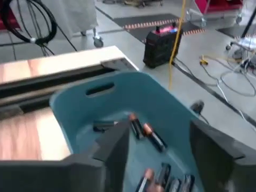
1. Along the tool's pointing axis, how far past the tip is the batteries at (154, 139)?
Along where the gripper points, the separation between its tips and the batteries at (154, 139) is 123 millimeters.
